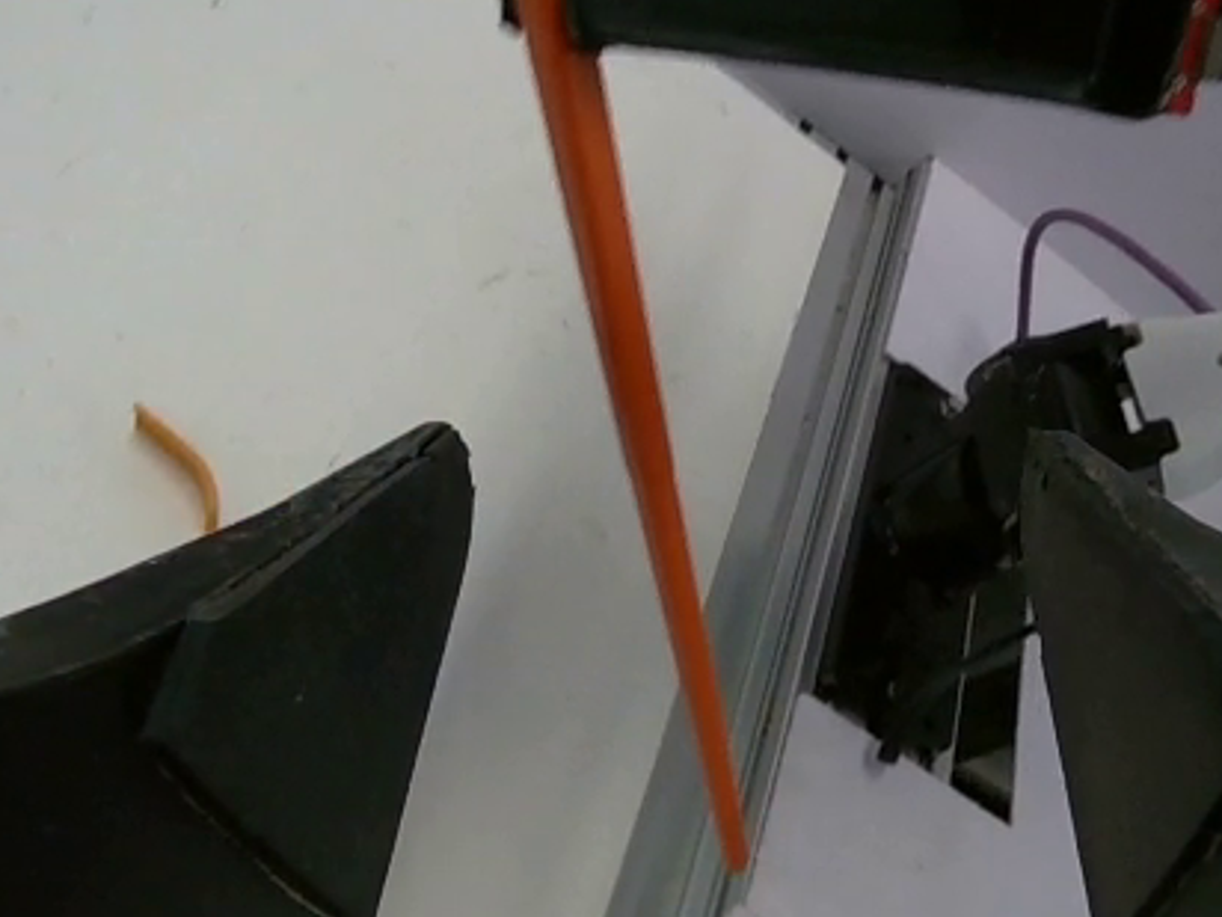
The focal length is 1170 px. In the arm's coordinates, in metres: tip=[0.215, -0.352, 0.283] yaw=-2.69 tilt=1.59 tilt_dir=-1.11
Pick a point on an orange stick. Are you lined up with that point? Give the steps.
Orange stick: at (567, 135)
Going straight down, the gripper lands at: (174, 896)
Error right in the picture ≈ -0.039 m (measured in the arm's xy plane; from this camera angle, the point appears right of the landing spot)
Error up in the picture ≈ 0.010 m
Picture right, in the arm's axes = (cos(yaw), sin(yaw)) = (cos(-2.69), sin(-2.69)) = (-0.900, -0.436)
Picture up, in the arm's axes = (-sin(yaw), cos(yaw)) = (0.436, -0.900)
Move = error right × picture right + error up × picture up = -0.039 × (-0.900, -0.436) + 0.010 × (0.436, -0.900) = (0.039, 0.008) m
Goal = tip + move = (0.215, -0.352) + (0.039, 0.008) = (0.254, -0.344) m
Length of the move = √(0.039² + 0.008²) = 0.040 m
Lined up (within 0.02 m)? 0.040 ≥ 0.02, so no
